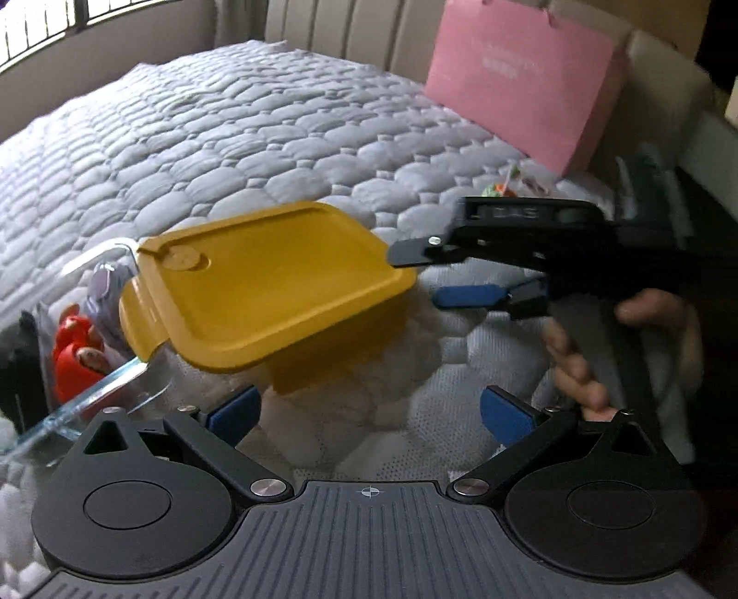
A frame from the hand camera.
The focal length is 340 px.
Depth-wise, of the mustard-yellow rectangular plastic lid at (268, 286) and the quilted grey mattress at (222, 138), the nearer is the mustard-yellow rectangular plastic lid.
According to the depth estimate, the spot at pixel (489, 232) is 165 mm from the camera.
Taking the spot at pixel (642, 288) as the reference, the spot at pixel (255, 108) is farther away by 373 mm.
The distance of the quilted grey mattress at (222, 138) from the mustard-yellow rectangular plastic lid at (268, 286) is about 345 mm.
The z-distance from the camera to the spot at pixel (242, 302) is 210 mm.
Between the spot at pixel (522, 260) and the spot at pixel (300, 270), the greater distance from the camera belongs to the spot at pixel (300, 270).
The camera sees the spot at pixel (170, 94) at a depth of 576 mm.
